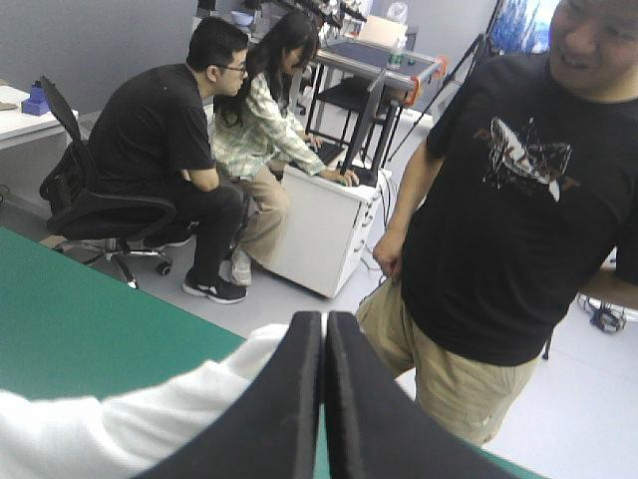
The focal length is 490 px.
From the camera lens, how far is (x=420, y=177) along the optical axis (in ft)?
3.794

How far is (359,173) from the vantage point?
229.6cm

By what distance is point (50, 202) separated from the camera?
2.020 metres

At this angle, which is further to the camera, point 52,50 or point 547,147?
point 52,50

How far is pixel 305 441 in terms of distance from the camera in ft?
0.222

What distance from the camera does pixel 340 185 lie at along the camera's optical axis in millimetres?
2182

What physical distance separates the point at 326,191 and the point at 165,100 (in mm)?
804

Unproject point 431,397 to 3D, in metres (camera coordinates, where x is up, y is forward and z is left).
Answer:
(-0.404, 1.100, -0.251)

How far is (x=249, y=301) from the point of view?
2.292m

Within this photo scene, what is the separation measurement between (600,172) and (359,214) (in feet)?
4.818

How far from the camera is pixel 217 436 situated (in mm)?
69

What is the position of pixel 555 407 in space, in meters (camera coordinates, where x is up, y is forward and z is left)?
(-0.779, 2.017, -0.964)

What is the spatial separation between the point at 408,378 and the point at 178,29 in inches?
123.90

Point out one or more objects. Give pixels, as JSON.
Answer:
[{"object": "T-shirt", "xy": [131, 430]}]

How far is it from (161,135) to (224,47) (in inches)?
15.59

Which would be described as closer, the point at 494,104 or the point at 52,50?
the point at 494,104

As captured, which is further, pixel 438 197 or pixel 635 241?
pixel 438 197

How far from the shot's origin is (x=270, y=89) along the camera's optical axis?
213.6 cm
